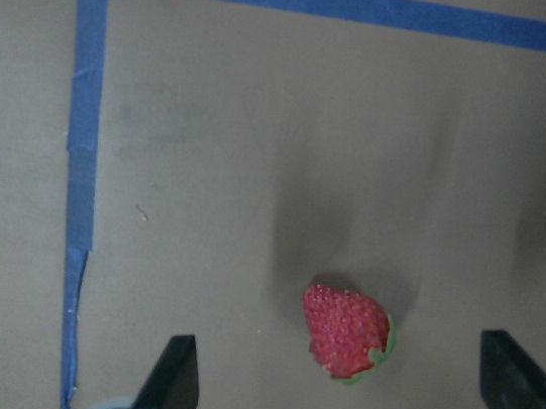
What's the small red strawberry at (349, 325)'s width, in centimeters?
roughly 3.7 cm
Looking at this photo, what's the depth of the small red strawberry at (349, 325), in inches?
That's 6.5 in.
